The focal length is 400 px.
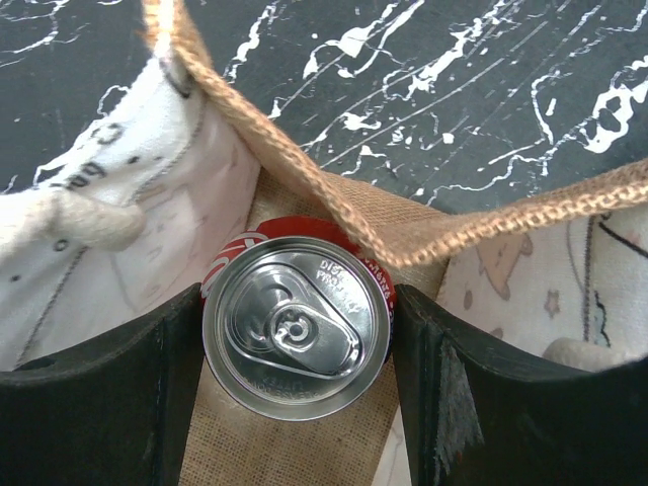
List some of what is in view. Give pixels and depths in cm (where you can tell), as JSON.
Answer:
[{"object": "canvas bag", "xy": [334, 208]}, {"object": "red can", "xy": [297, 326], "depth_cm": 11.2}]

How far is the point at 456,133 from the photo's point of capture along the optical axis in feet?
0.767

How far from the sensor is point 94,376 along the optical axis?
2.69 inches

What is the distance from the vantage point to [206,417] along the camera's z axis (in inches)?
8.92

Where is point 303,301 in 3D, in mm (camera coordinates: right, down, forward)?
(-6, 15, 112)

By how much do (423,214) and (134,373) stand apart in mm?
178

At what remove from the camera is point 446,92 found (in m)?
0.234

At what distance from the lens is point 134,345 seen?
86mm

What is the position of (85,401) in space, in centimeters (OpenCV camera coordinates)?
(-3.9, 2.5, 6.4)

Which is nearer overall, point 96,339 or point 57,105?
point 96,339

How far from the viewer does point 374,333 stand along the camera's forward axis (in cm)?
11.5

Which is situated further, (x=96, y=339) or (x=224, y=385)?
(x=224, y=385)

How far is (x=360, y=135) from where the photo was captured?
0.765 feet

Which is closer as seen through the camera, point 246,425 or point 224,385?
point 224,385

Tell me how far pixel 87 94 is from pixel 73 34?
3.7 cm

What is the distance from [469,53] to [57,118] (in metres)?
0.247

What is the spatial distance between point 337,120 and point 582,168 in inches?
5.83

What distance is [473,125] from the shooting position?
0.768 ft
